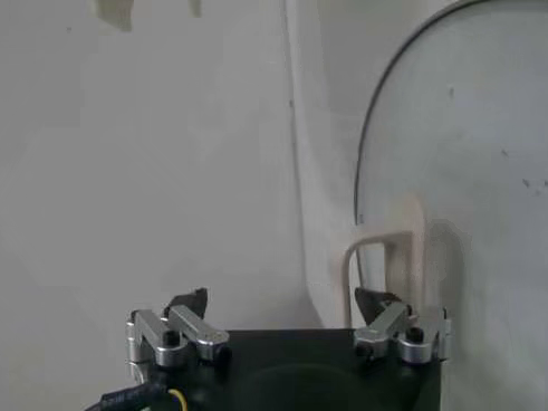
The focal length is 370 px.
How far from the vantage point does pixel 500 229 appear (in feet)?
0.568

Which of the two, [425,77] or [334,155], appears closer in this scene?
[425,77]

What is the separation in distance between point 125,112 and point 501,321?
1.793ft

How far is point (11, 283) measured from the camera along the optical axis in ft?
1.945

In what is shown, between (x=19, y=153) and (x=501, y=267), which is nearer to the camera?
(x=501, y=267)

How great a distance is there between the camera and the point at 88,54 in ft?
1.746

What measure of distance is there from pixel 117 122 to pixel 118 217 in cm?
15.2

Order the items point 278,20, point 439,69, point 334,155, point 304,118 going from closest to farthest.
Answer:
point 439,69
point 334,155
point 304,118
point 278,20

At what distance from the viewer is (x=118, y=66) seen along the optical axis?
21.38 inches

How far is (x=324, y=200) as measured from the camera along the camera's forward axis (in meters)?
0.480

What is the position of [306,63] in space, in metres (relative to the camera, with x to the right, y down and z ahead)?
(0.041, -0.183, 0.479)

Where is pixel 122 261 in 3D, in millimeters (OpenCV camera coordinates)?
(-258, 96, 614)

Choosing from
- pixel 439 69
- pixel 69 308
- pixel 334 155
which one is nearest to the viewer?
pixel 439 69

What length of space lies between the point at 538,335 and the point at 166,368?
15.7cm

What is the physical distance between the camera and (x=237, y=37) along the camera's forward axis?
0.561m

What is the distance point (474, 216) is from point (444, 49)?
88 millimetres

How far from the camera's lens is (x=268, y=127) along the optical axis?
0.601 m

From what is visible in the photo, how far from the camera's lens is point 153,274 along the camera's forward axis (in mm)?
627

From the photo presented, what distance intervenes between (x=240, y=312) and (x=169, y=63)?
0.438 metres

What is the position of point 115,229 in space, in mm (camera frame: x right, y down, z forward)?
(-263, 40, 599)

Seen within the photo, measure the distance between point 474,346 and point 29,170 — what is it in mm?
619

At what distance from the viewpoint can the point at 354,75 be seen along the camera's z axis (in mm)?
323

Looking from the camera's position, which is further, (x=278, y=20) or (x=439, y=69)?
(x=278, y=20)
